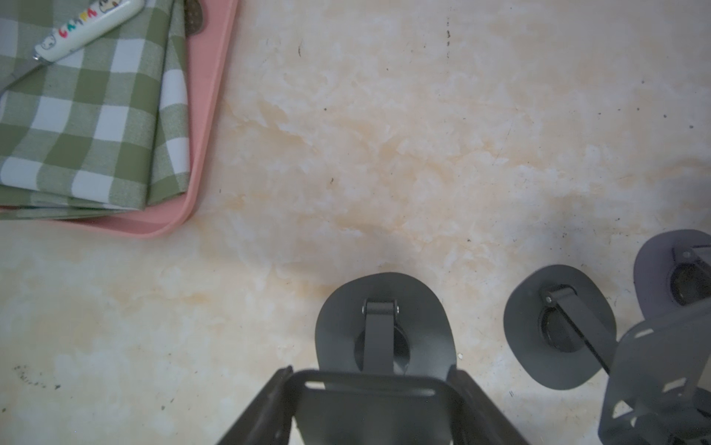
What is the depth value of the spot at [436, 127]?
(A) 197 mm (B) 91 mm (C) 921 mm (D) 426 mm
(A) 197 mm
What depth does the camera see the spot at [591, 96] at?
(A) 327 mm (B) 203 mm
(B) 203 mm
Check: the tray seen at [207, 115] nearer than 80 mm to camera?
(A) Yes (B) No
(B) No
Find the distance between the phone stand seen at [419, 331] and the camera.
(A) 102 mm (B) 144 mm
(B) 144 mm
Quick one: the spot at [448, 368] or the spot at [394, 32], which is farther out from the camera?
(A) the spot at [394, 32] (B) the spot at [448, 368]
(A) the spot at [394, 32]
